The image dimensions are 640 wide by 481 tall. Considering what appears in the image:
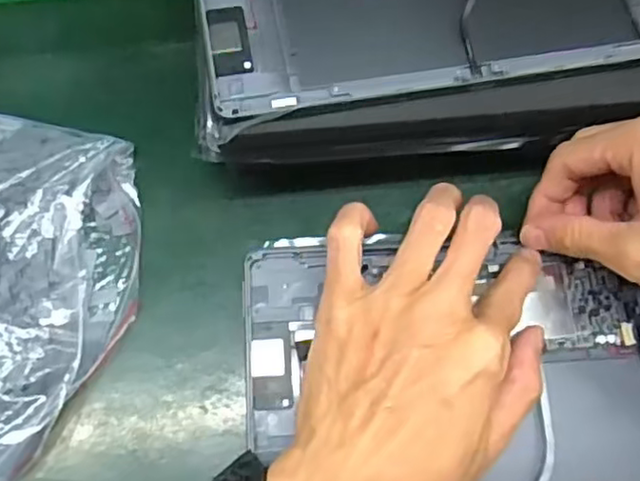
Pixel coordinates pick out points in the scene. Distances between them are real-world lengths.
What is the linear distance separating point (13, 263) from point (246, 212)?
4.92 inches

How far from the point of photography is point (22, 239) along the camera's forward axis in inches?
13.54

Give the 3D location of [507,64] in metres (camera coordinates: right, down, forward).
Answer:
(0.092, -0.086, 0.308)

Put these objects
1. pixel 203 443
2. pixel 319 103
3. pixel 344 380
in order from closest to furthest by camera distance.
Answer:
pixel 344 380 < pixel 319 103 < pixel 203 443

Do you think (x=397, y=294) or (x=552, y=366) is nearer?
(x=397, y=294)

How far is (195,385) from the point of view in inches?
13.32

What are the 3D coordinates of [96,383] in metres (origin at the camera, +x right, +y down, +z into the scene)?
(-0.114, 0.072, 0.337)

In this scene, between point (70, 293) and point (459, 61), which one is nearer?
point (459, 61)

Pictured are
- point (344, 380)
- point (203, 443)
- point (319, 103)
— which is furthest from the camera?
point (203, 443)

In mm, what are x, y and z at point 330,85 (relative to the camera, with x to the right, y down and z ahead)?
(5, -74, 299)

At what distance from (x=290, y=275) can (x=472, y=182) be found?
0.430ft

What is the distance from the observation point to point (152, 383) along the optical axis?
1.107ft

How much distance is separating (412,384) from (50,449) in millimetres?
192

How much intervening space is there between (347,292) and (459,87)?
113 millimetres

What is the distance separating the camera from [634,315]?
334mm

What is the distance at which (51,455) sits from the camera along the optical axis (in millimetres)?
329

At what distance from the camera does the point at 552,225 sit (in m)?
0.318

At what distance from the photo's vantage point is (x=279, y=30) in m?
0.308

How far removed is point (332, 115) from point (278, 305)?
9.8 cm

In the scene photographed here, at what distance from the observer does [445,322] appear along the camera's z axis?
0.263m

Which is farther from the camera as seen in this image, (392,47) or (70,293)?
(70,293)

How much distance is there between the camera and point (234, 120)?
0.947 ft

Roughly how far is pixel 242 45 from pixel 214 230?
11.1 centimetres
